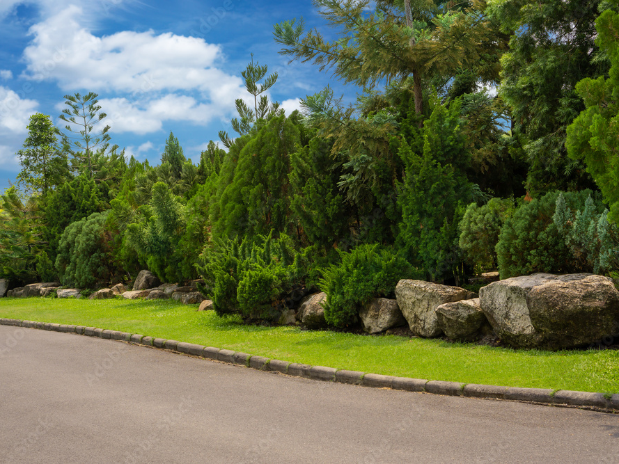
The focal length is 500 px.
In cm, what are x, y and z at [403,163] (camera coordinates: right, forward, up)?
(234, 1250, 172)

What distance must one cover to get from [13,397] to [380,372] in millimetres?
4985

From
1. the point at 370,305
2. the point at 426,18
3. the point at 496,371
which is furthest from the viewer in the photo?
the point at 426,18

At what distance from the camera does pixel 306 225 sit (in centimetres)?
1325

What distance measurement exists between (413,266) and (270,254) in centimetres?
370

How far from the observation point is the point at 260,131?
630 inches

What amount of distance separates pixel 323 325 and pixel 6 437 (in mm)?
6994

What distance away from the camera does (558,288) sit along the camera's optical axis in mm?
7648

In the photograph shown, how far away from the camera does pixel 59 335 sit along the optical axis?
12439 mm

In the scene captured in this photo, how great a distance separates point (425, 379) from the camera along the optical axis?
6709 mm

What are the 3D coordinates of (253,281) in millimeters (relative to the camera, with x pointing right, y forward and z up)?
(-1291, 11559, -1145)

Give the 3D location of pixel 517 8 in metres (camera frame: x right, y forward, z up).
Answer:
(5.61, 13.57, 6.02)

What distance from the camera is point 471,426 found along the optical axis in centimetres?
514

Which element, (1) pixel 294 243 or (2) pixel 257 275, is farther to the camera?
(1) pixel 294 243

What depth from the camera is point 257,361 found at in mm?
8385

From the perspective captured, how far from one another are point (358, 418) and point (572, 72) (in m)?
10.7

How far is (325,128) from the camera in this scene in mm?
12086

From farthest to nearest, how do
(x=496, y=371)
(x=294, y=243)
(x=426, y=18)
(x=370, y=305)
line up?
(x=426, y=18), (x=294, y=243), (x=370, y=305), (x=496, y=371)

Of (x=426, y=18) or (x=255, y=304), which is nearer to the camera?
(x=255, y=304)

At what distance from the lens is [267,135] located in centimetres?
1580

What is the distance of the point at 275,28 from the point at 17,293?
21.1m

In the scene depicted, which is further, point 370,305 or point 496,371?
point 370,305

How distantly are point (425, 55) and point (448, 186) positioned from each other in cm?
377
